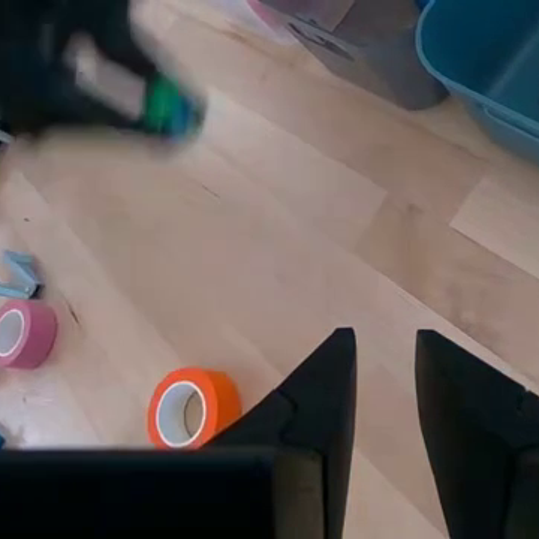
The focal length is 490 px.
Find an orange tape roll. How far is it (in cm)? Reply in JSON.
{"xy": [190, 384], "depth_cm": 32.6}
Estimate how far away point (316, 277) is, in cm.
33.3
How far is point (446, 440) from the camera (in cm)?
8.4
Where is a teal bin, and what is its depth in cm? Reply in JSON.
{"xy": [487, 39], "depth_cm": 28.2}
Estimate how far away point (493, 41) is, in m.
0.286
